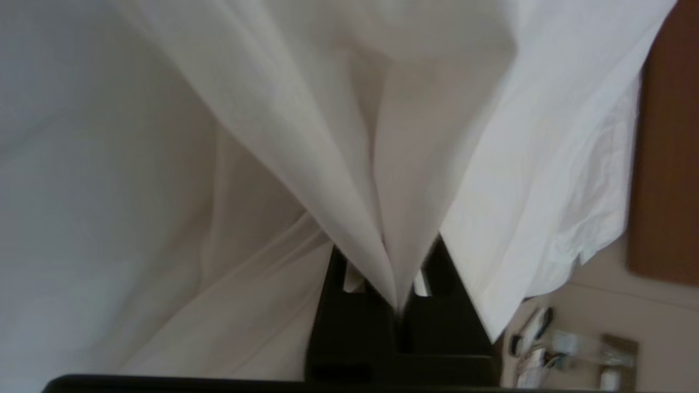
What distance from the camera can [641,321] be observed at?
3.339ft

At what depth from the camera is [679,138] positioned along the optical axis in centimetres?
92.7

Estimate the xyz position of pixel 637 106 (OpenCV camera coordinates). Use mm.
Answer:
(775, -257, 958)

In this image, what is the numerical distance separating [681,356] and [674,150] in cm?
55.4

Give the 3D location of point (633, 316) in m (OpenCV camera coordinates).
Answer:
(0.824, 0.337, 1.032)

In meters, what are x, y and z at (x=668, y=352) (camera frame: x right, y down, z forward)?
(0.871, 0.415, 0.975)

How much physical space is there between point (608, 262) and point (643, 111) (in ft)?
1.46

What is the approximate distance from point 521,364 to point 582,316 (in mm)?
325

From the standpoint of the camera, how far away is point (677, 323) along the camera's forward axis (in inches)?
38.17

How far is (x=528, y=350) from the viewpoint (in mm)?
966

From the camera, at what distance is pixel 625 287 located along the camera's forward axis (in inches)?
41.30

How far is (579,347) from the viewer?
1.08m

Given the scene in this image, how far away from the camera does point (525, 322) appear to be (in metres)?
0.96

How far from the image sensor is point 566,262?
2.908ft

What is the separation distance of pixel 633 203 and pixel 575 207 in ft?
1.19

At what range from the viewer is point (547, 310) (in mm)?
1108
